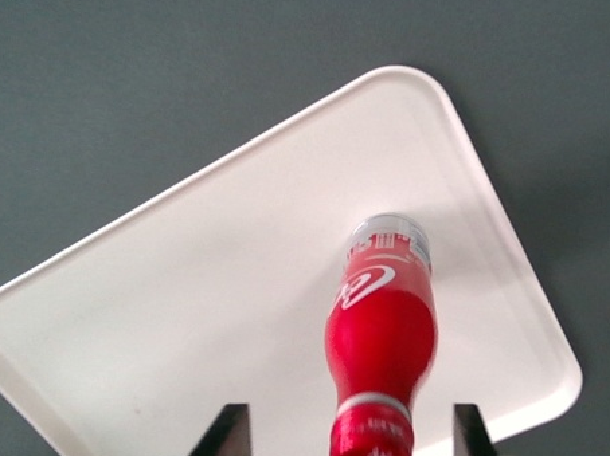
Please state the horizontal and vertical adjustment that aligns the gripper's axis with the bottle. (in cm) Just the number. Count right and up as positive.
[+1.1, +2.2]
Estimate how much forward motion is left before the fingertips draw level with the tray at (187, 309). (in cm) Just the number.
18.2
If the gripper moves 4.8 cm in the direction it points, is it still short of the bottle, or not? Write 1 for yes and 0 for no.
0
